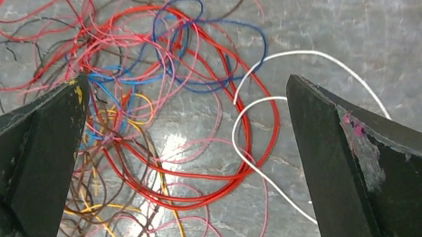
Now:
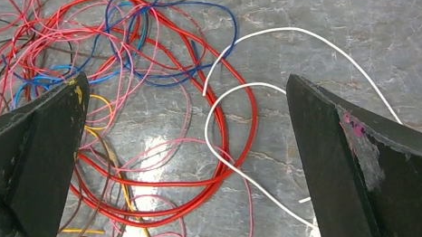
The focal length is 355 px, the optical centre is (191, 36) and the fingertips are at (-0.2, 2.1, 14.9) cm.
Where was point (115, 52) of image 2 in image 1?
[159, 58]
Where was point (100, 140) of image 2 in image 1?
[141, 133]
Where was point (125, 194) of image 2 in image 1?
[160, 180]
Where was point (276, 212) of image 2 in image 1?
[288, 209]
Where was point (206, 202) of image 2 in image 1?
[229, 194]
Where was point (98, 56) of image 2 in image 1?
[143, 61]
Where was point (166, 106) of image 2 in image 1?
[199, 109]
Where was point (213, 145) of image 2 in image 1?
[238, 147]
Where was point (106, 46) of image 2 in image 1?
[151, 53]
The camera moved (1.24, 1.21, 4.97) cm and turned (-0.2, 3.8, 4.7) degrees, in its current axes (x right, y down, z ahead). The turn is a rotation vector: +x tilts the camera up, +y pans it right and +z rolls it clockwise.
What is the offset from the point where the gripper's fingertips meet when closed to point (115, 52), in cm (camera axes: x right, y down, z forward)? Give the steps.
Match in image 1: (159, 58)
Lens distortion: small
With the camera's turn undone = (159, 58) rotated by (0.2, -3.8, -4.7) degrees = (137, 60)
Parallax in x = 137 - 115 = 22 px
Pixels from centre = 137 - 191 = -54 px
Depth = (focal length * move right - pixels from centre * move ahead) / parallax = (355 * 1.24 - (-54) * 4.97) / 22 = (440.2 - (-268.38)) / 22 = 708.58 / 22 = 32.2 cm
Right of the camera = (x - centre x) * depth / focal length = (115 - 191) * 32.2 / 355 = -6.9 cm
Down from the camera = (y - centre y) * depth / focal length = (52 - 36) * 32.2 / 355 = 1.5 cm
From the fingertips = (right, down, depth) - fingertips = (-6.9, 1.5, 32.2) - (-0.2, 2.1, 14.9) = (-6.7, -0.6, 17.3) cm
Between the fingers? no
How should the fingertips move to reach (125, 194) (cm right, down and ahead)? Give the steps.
Match in image 1: (160, 180)
Lens distortion: small
With the camera's turn undone = (160, 180) rotated by (0.2, -3.8, -4.7) degrees = (148, 183)
Parallax in x = 148 - 125 = 23 px
Pixels from centre = 148 - 191 = -43 px
Depth = (focal length * move right - pixels from centre * move ahead) / parallax = (355 * 1.24 - (-43) * 4.97) / 23 = (440.2 - (-213.71)) / 23 = 653.91 / 23 = 28.4 cm
Right of the camera = (x - centre x) * depth / focal length = (125 - 191) * 28.4 / 355 = -5.3 cm
Down from the camera = (y - centre y) * depth / focal length = (194 - 36) * 28.4 / 355 = 12.6 cm
From the fingertips = (right, down, depth) - fingertips = (-5.3, 12.6, 28.4) - (-0.2, 2.1, 14.9) = (-5.1, 10.5, 13.5) cm
Between the fingers? no
